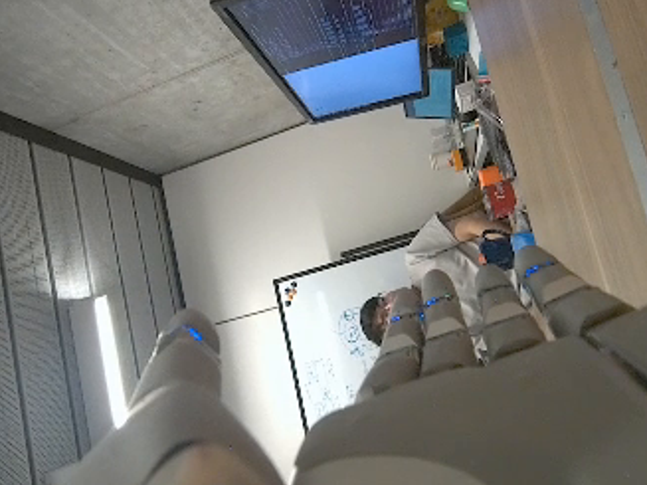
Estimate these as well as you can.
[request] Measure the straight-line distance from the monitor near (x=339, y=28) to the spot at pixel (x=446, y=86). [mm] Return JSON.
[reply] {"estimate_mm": 815}
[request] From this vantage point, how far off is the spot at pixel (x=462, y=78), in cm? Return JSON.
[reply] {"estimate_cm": 150.3}
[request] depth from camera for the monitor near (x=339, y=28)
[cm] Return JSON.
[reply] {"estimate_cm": 93.0}
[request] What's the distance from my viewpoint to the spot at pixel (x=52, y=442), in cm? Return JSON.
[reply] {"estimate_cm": 154.7}
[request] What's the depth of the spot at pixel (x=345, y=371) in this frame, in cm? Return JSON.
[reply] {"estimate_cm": 198.6}
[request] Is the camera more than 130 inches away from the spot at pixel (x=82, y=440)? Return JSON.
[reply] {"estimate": false}
